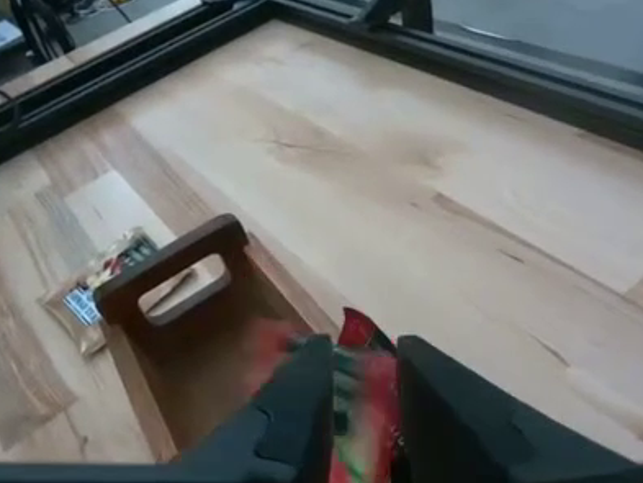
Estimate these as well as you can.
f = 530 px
Input: Looking at this photo, is pixel (290, 102) or pixel (323, 465) farther from where the picture was taken? Tell me briefly.
Output: Probably pixel (290, 102).
Input: How far off is pixel (552, 54) from whoever took this picture? Answer in a sentence.
Output: That's 202.1 centimetres.
Input: So is pixel (350, 244) further from the camera than 20 centimetres, would you say? Write 1 for yes and 0 for no.
Output: 1
Input: depth of pixel (555, 415)
Answer in a sentence.
Output: The depth is 20.7 centimetres.
Input: Any idea how far pixel (350, 244) is from pixel (321, 287)? Tell me briefly.
Output: Approximately 3.3 centimetres.
Input: At what distance from the camera does pixel (344, 59) appear? Tell me briefly.
Output: About 45.4 centimetres from the camera.
Input: How far does pixel (321, 287) lie from the point of view of this shot? Answer in a sentence.
Output: It's about 28.0 centimetres away.
Input: What distance separates pixel (323, 465) from pixel (552, 54)? Answer in a sentence.
Output: It comes to 224.8 centimetres.
